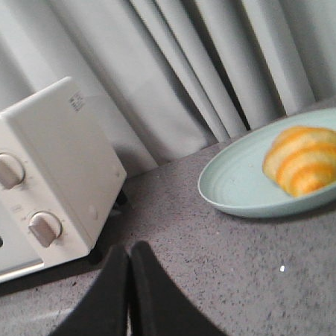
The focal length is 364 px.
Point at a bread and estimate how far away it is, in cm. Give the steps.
Position in the image: (307, 161)
Edge pixels: (282, 189), (332, 129)
Size in the image = √((332 - 282)² + (189 - 129)²) = 78 px
True size ≈ 7.3 cm
Depth = focal length · true size / size in the image = 364 · 7.3 / 78 = 34.1 cm
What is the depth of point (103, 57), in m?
0.59
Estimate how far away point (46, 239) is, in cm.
38.7
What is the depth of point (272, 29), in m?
0.53
